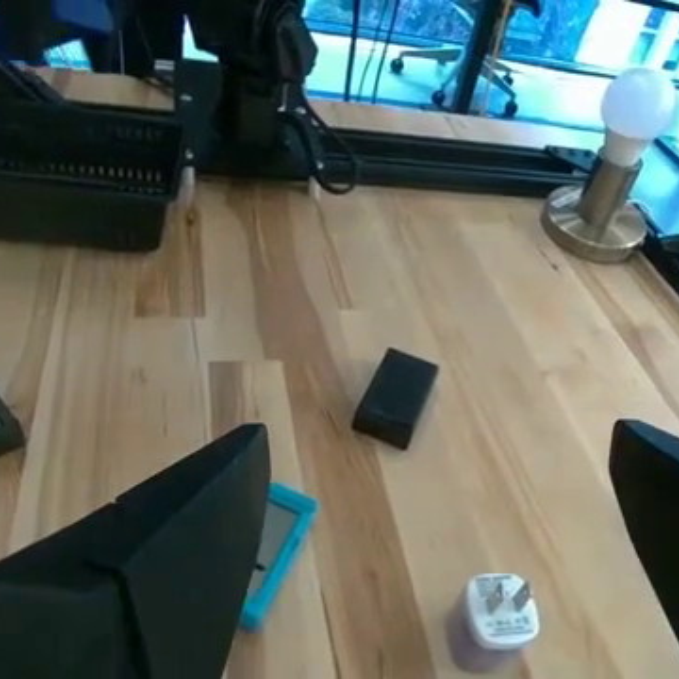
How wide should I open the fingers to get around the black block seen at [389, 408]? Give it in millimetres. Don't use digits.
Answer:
thirty-four millimetres
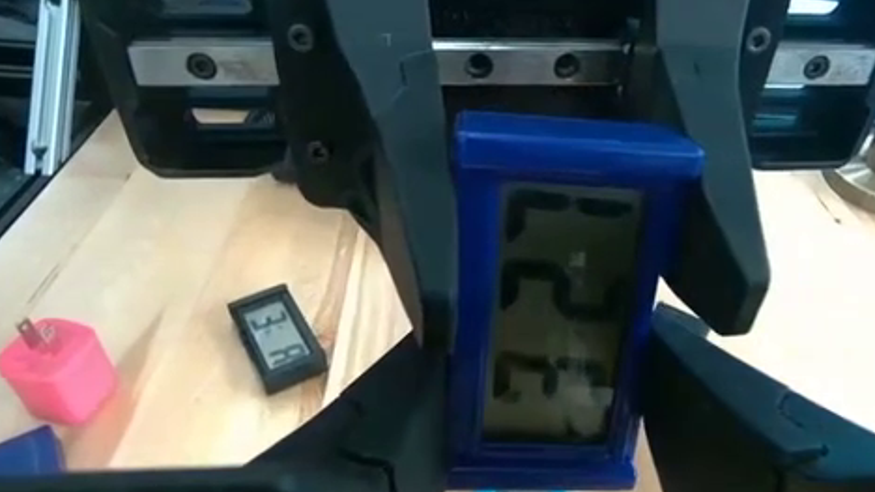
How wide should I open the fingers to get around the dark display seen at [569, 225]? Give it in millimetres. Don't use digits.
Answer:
twenty millimetres
